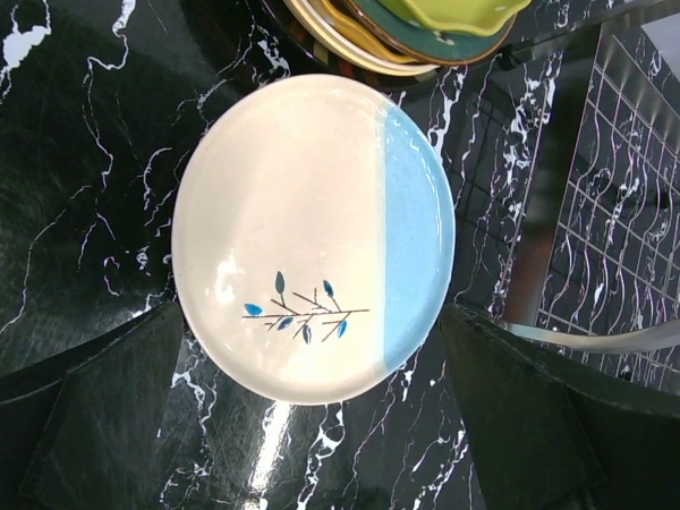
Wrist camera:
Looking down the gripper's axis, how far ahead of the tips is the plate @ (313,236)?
approximately 0.109 metres
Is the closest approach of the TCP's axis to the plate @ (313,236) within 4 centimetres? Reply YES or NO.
NO
